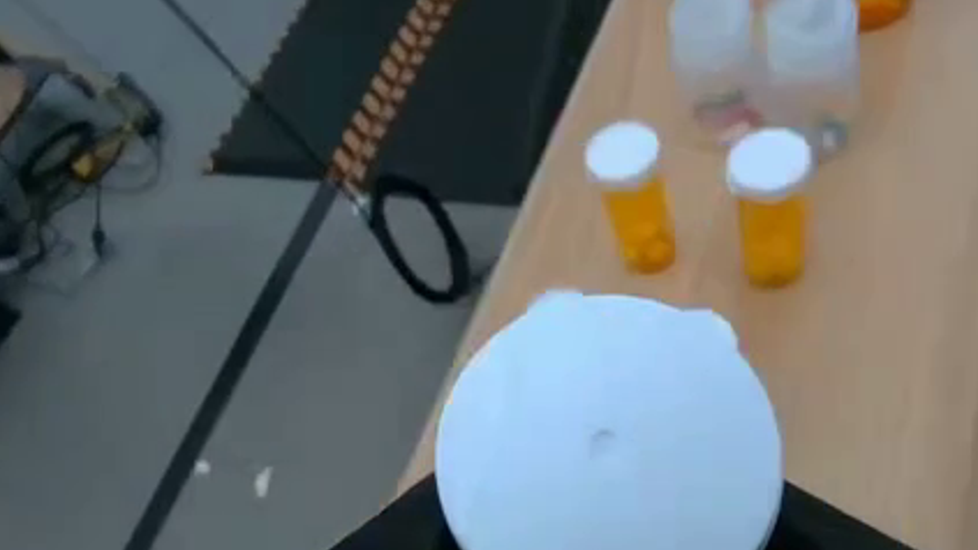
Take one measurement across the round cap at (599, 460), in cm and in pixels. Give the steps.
Physical size ≈ 3.8 cm
Edge pixels: (439, 437), (780, 486)
Size in the image = √((780 − 439)² + (486 − 437)²) = 345 px
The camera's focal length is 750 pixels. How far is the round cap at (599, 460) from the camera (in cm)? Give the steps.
Depth = focal length × physical size / size in the image = 750 × 3.8 / 345 = 8.3 cm
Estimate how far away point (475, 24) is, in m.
1.996
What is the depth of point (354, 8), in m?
2.196
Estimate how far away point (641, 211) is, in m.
0.278
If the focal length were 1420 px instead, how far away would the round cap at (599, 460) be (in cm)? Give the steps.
Depth = focal length × physical size / size in the image = 1420 × 3.8 / 345 = 15.6 cm
